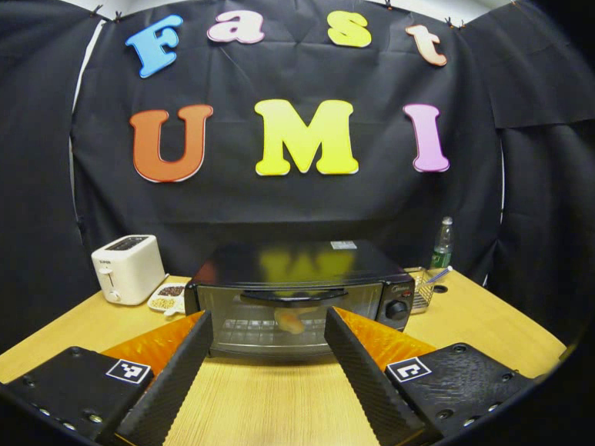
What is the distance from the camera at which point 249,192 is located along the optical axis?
2.557ft

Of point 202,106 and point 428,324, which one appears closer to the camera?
point 428,324

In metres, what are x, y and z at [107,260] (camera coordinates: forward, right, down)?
(0.436, -0.432, 0.108)

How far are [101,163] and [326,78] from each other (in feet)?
2.99

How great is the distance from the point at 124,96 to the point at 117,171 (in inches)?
13.24

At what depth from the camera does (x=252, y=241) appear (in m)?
0.80

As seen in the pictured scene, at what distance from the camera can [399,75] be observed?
2.366ft

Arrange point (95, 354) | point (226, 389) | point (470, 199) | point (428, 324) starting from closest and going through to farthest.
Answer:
1. point (95, 354)
2. point (226, 389)
3. point (428, 324)
4. point (470, 199)

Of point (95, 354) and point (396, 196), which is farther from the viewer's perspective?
point (396, 196)

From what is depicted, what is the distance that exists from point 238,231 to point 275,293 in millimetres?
531

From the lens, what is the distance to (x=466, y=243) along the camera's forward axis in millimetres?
833

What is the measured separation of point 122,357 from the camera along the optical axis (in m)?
0.07

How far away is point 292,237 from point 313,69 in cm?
69.8

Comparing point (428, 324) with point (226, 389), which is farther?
point (428, 324)

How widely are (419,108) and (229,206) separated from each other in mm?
804

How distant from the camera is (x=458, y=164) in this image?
0.79 metres

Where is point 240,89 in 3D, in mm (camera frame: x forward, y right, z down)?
(710, -185, -519)

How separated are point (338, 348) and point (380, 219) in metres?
0.74

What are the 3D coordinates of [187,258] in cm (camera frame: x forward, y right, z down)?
(79.0, -38.1, 14.8)

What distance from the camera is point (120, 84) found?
604 millimetres

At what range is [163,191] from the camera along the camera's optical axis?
0.74 meters

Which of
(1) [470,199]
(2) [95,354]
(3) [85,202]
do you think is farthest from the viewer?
(1) [470,199]

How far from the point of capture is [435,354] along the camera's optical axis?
7.7 centimetres
